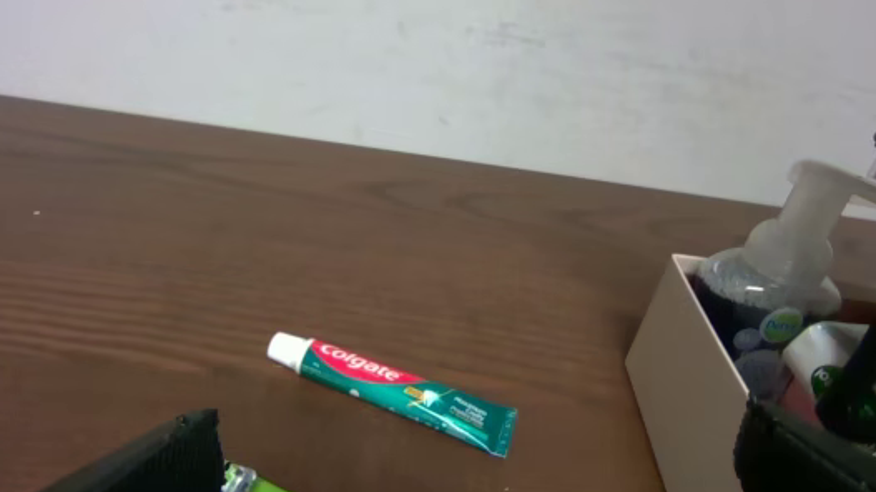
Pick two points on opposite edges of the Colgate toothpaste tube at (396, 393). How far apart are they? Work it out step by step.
Actual size ≈ 14.6 cm
Opposite edges: (268, 348), (511, 434)
Size in the image = √((511 − 268)² + (434 − 348)²) = 258 px
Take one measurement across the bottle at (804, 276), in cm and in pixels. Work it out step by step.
Actual size ≈ 6.2 cm
Opposite edges: (748, 236), (840, 302)
Size in the image = √((840 − 748)² + (302 − 236)²) = 113 px
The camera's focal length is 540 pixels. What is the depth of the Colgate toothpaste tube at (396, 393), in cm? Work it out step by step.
Depth = focal length × actual size / size in the image = 540 × 14.6 / 258 = 30.6 cm
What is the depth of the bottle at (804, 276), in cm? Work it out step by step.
Depth = focal length × actual size / size in the image = 540 × 6.2 / 113 = 29.6 cm
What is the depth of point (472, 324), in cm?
38.1
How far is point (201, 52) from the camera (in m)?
0.535
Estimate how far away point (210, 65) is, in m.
0.543
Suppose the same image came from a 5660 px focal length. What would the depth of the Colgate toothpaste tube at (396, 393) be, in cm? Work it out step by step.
Depth = focal length × actual size / size in the image = 5660 × 14.6 / 258 = 320.3 cm
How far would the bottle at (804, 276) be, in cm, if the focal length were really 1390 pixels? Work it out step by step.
Depth = focal length × actual size / size in the image = 1390 × 6.2 / 113 = 76.3 cm
